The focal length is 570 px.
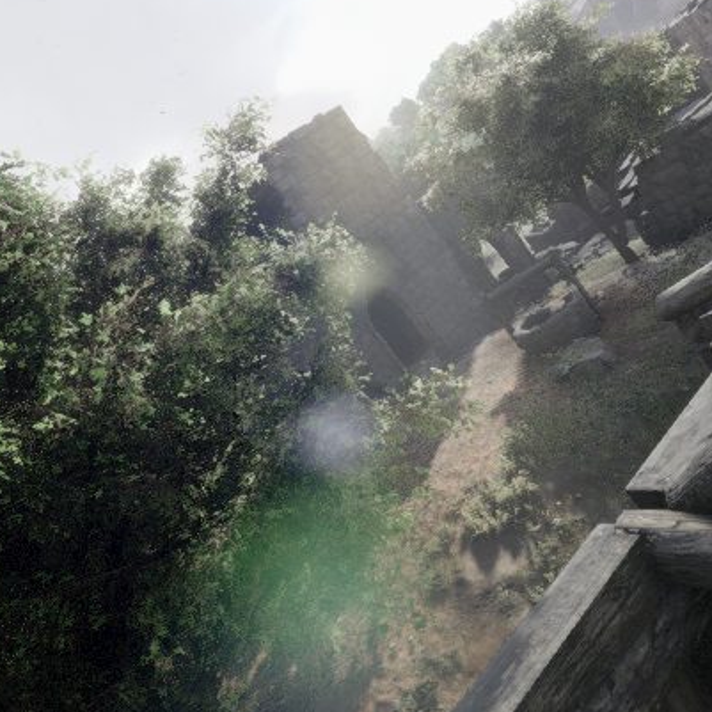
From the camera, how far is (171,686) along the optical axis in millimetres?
4140

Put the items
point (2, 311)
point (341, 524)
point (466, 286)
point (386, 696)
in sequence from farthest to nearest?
point (466, 286), point (386, 696), point (2, 311), point (341, 524)

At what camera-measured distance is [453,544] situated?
29.6 ft

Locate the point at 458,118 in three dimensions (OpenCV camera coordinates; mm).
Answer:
(2749, -6393, 15107)

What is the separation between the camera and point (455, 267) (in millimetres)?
21676

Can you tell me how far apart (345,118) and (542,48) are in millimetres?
8144

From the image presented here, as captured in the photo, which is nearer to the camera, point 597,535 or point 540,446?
point 597,535

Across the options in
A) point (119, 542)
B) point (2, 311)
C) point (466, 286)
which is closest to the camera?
point (2, 311)

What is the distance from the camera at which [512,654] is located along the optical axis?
3411 mm

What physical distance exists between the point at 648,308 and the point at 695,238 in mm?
3299

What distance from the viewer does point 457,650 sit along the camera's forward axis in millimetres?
7522

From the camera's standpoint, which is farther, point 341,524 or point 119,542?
point 119,542

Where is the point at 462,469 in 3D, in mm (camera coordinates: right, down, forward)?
(1982, 2099, 10702)

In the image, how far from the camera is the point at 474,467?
1055 cm

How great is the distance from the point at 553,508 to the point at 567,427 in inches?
73.1

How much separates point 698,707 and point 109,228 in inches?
325

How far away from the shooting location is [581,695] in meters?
3.25

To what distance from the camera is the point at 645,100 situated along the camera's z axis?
581 inches

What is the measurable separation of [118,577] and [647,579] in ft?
12.5

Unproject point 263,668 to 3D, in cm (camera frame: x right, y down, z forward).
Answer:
(-149, 502, 926)

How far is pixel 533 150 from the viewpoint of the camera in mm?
13829

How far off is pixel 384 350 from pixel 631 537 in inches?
622

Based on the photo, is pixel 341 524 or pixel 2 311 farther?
pixel 2 311
